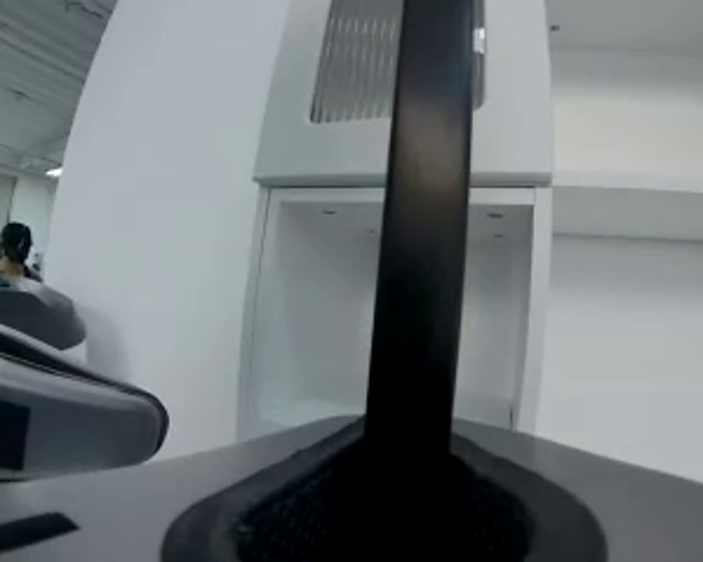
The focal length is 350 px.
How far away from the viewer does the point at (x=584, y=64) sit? 0.443 m
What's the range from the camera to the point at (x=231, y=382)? 0.735 m
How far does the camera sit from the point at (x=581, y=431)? 0.442 m
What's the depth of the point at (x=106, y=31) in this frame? 1.250 m
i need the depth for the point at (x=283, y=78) 0.366 m
